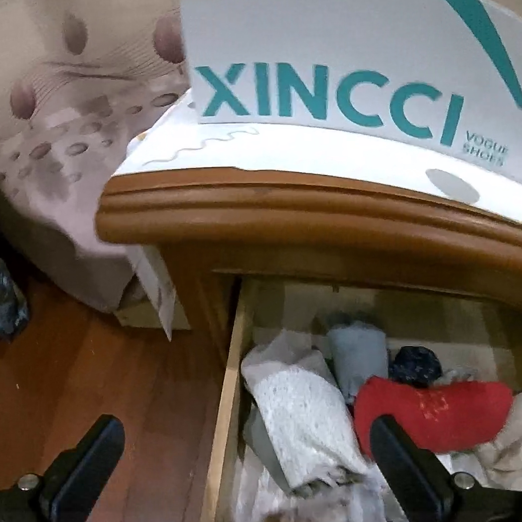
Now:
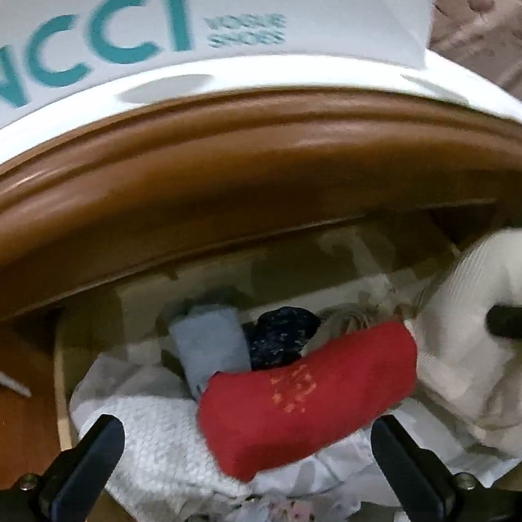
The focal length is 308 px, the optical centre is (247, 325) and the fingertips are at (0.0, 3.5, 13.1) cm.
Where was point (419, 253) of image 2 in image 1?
[520, 339]
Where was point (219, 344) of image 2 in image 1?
[371, 356]
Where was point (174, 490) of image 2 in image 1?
[312, 453]
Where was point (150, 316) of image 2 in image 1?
[308, 313]
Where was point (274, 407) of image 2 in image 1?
[419, 412]
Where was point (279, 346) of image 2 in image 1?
[413, 374]
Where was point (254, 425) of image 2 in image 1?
[403, 419]
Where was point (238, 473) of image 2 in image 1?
[372, 454]
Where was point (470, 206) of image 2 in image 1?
out of view
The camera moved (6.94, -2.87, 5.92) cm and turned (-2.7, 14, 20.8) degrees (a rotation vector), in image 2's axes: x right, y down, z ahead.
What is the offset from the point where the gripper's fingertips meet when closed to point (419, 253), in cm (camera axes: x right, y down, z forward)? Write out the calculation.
Same point in image 1: (520, 339)
Lens distortion: too large to triangulate
Depth ≈ 28.5 cm
Right of the camera ≈ 18.3 cm
Down from the camera ≈ -7.6 cm
From the fingertips = (right, down, depth) − fingertips = (18.3, -7.6, 28.5) − (0.0, 3.5, 13.1) = (18.3, -11.1, 15.4) cm
Between the fingers? no
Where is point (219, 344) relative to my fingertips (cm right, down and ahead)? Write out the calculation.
Same point in image 1: (371, 356)
Lens distortion: too large to triangulate
Depth ≈ 23.0 cm
Right of the camera = (x − centre x) × depth / focal length = (219 − 247) × 23.0 / 308 = -2.1 cm
Down from the camera = (y − centre y) × depth / focal length = (344 − 325) × 23.0 / 308 = 1.4 cm
From the fingertips = (right, down, depth) − fingertips = (-2.1, 1.4, 23.0) − (0.0, 3.5, 13.1) = (-2.1, -2.1, 9.9) cm
Between the fingers? no
